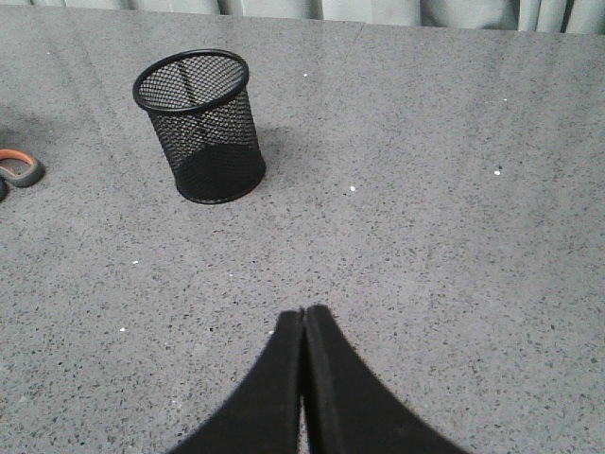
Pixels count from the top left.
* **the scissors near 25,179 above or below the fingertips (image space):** Above.
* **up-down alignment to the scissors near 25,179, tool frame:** 0.048 meters down.
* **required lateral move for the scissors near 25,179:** Left.
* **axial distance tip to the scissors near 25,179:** 0.323 meters.
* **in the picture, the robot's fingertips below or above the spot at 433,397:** Above.
